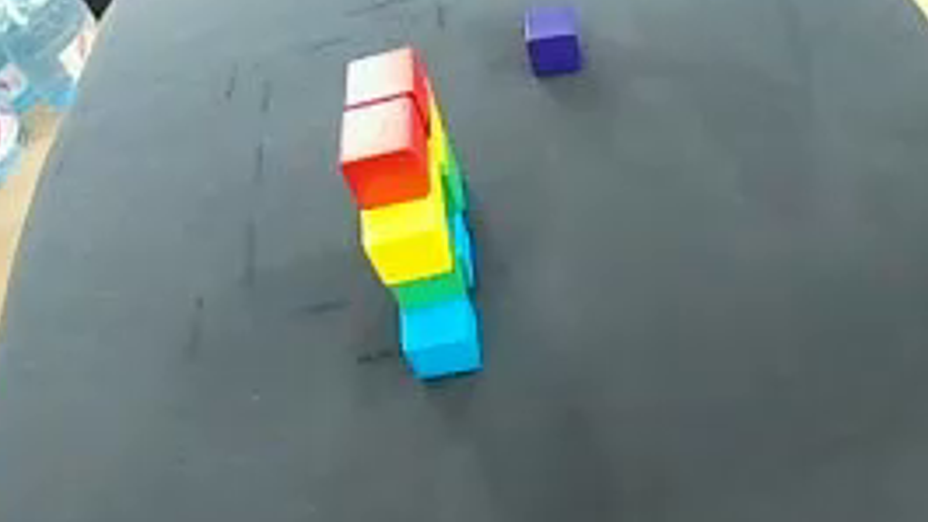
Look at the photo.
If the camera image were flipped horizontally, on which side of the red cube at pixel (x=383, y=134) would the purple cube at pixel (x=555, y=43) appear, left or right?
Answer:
Left
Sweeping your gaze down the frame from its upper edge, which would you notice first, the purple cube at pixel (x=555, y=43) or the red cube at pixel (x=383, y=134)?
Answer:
The purple cube
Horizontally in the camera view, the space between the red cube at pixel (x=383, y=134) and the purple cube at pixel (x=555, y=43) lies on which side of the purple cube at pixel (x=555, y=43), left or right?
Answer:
Left
